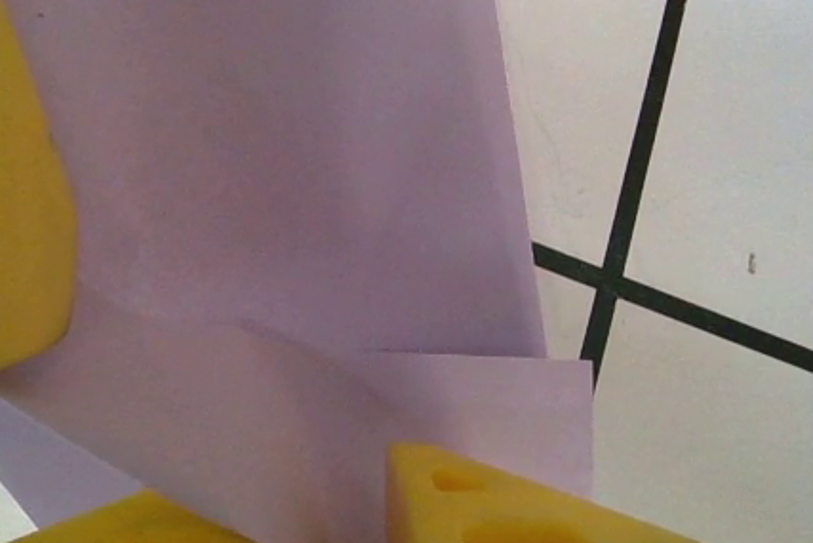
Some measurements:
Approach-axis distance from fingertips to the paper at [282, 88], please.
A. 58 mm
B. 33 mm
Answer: A. 58 mm
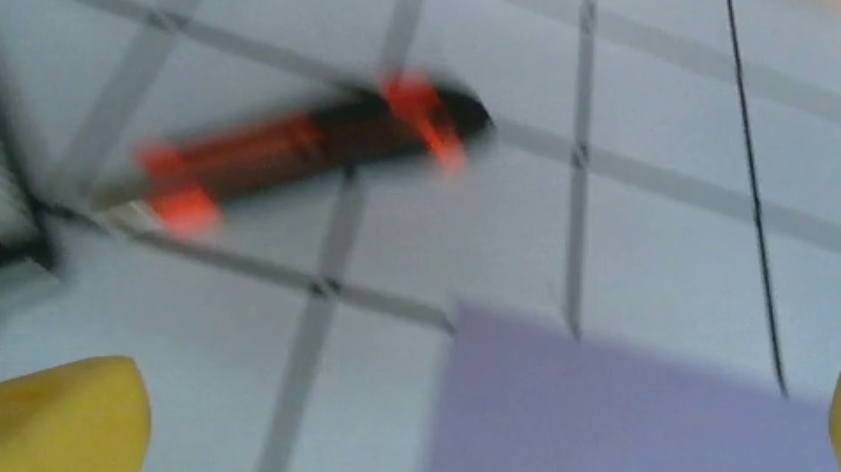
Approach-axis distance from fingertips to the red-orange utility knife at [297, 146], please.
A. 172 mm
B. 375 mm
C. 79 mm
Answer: A. 172 mm
